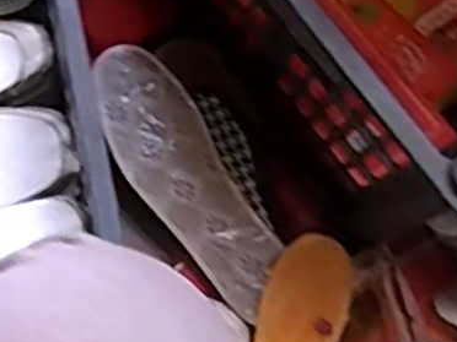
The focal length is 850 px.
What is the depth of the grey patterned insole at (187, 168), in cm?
72.3
